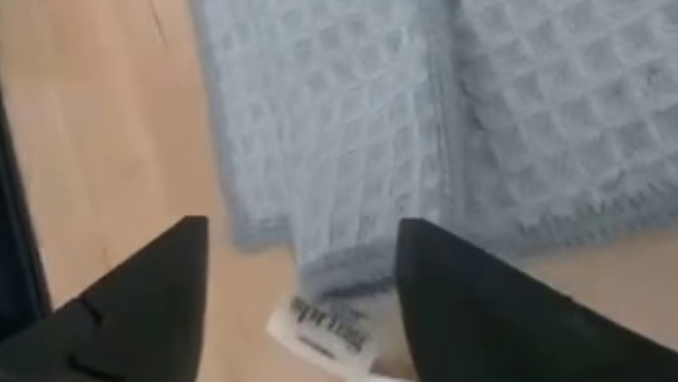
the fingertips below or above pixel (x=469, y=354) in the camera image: above
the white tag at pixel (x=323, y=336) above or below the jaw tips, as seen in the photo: below
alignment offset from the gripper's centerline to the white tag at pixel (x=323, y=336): 0.007 metres to the right, then 0.051 metres down
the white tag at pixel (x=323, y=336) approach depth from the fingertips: 0.040 metres
